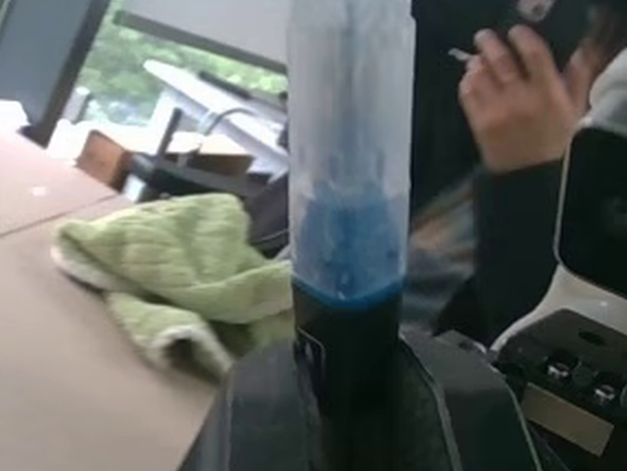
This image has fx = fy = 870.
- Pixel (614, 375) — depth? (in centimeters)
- approximately 17.2 cm
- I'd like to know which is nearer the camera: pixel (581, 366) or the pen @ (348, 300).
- the pen @ (348, 300)
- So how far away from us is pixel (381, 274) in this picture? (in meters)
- approximately 0.086 m
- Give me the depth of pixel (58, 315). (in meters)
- approximately 0.445 m
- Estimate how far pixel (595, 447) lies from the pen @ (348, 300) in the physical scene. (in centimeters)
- approximately 10.1 cm
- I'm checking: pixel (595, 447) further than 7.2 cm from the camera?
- yes
